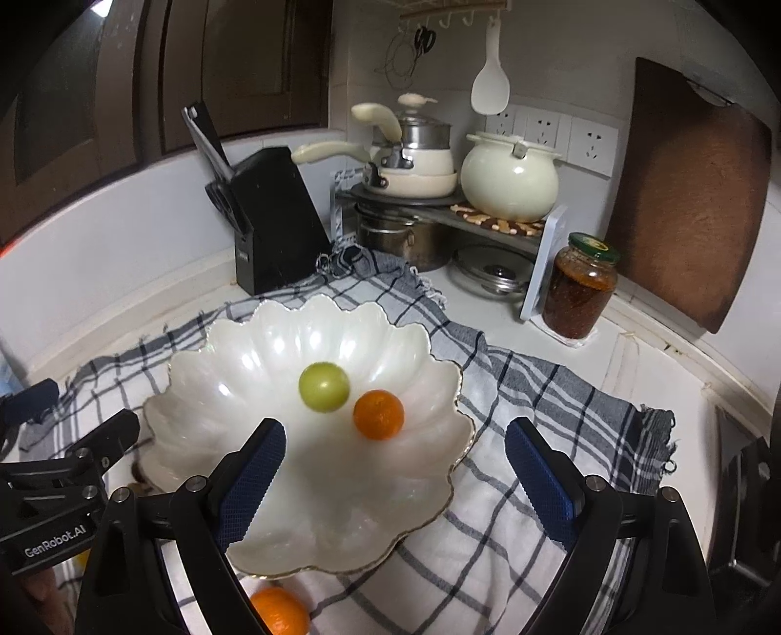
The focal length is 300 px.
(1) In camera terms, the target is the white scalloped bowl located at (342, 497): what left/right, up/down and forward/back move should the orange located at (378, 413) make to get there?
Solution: Left by 2.9 cm, down by 6.6 cm, back by 3.1 cm
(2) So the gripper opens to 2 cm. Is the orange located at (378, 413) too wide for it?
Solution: Yes
